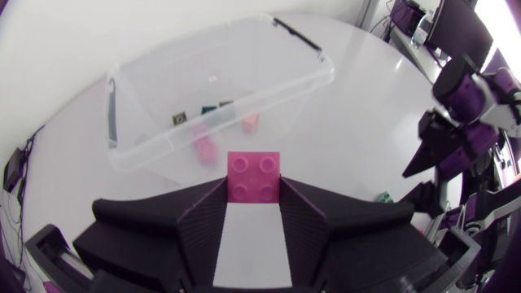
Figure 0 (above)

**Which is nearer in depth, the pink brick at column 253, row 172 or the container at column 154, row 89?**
pink brick

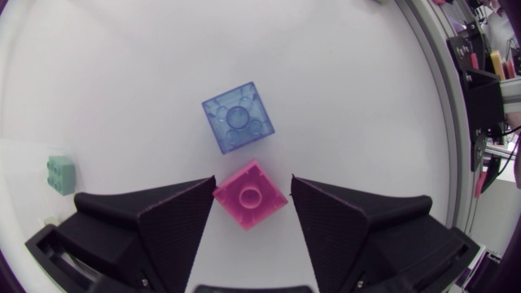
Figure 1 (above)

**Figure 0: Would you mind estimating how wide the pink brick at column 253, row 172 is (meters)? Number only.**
0.030

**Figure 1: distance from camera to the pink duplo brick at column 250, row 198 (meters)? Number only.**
0.101

